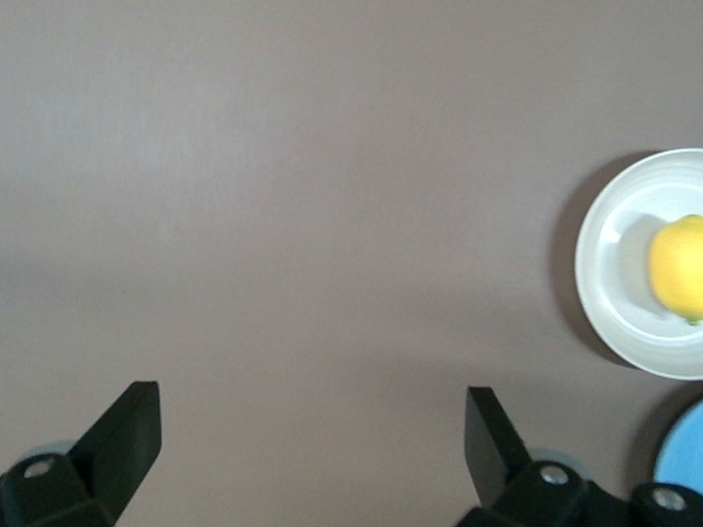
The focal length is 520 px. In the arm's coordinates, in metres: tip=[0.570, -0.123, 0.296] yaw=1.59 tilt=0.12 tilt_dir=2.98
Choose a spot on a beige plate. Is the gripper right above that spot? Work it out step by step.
Beige plate: pixel (603, 290)
Where the gripper would land: (328, 295)
Gap right in the picture: about 0.240 m
Gap up in the picture: about 0.000 m
Picture right, in the arm's axes = (cos(yaw), sin(yaw)) = (cos(1.59), sin(1.59)) = (-0.019, 1.000)
Picture up, in the arm's axes = (-sin(yaw), cos(yaw)) = (-1.000, -0.019)
Move = gap right * picture right + gap up * picture up = 0.240 * (-0.019, 1.000) + 0.000 * (-1.000, -0.019) = (-0.005, 0.240) m
Goal = tip + move = (0.570, -0.123) + (-0.005, 0.240) = (0.565, 0.117) m
Length of the move = sqrt((-0.005)^2 + 0.240^2) = 0.240 m
Lined up (within 0.02 m)? 0.240 >= 0.02, so no
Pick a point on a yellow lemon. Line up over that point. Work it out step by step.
Yellow lemon: pixel (694, 268)
Where the gripper would land: (328, 295)
Gap right in the picture: about 0.287 m
Gap up in the picture: about 0.022 m
Picture right, in the arm's axes = (cos(yaw), sin(yaw)) = (cos(1.59), sin(1.59)) = (-0.019, 1.000)
Picture up, in the arm's axes = (-sin(yaw), cos(yaw)) = (-1.000, -0.019)
Move = gap right * picture right + gap up * picture up = 0.287 * (-0.019, 1.000) + 0.022 * (-1.000, -0.019) = (-0.027, 0.287) m
Goal = tip + move = (0.570, -0.123) + (-0.027, 0.287) = (0.543, 0.164) m
Length of the move = sqrt((-0.027)^2 + 0.287^2) = 0.288 m
Already lined up (within 0.02 m)? 0.288 >= 0.02, so no
